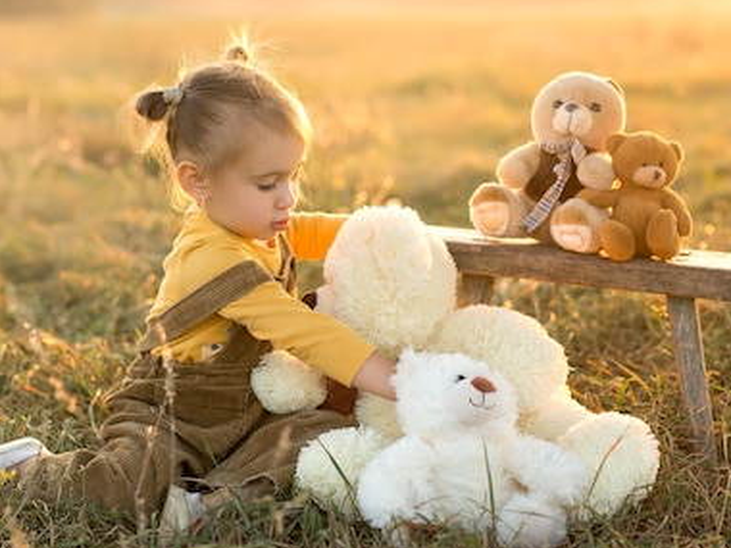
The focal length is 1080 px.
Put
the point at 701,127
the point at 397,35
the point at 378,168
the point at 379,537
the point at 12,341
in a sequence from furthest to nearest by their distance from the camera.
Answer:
the point at 397,35
the point at 701,127
the point at 378,168
the point at 12,341
the point at 379,537

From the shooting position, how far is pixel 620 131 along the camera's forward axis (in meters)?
3.06

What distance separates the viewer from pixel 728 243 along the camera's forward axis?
16.5ft

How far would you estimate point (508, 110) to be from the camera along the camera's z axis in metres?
10.1

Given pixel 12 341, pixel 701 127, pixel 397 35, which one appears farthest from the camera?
pixel 397 35

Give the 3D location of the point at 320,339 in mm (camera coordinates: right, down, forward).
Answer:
(-114, 164, 2710)

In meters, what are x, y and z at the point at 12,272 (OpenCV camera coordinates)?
(-1.74, -0.01, 5.27)

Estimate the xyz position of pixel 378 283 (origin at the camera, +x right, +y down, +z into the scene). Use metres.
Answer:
(0.03, 0.02, 2.82)

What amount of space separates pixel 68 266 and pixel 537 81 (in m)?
7.54

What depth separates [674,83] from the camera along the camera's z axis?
11.0 m

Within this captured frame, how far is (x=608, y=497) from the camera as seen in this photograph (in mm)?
2677

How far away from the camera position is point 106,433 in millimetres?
2936

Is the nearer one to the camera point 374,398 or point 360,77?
point 374,398

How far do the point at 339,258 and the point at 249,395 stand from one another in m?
0.44

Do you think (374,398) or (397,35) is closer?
(374,398)

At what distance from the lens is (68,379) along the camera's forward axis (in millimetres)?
3709

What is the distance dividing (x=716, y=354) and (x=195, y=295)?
1896 mm

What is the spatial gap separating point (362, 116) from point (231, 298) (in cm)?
595

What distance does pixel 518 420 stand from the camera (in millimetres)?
2922

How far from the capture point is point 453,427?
8.49 ft

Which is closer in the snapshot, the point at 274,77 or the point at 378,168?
the point at 274,77

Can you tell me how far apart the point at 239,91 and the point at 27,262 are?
9.48 ft

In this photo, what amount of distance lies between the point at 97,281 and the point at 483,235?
87.8 inches
